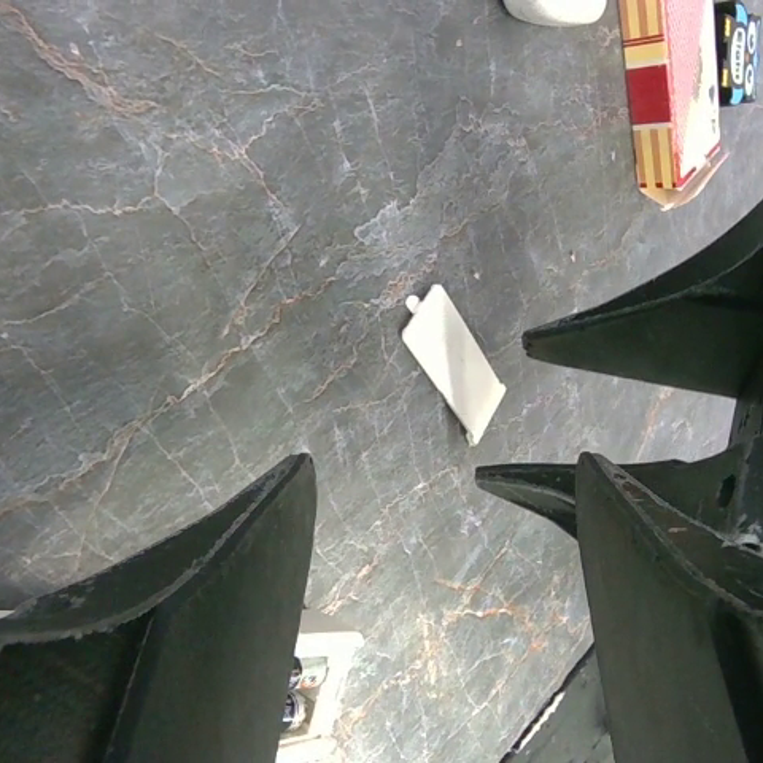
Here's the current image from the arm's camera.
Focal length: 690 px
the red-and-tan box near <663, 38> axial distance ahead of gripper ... 22.6 centimetres.
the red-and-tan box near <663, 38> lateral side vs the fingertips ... Right.
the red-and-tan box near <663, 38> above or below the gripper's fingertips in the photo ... Above.
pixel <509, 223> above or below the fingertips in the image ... Above.
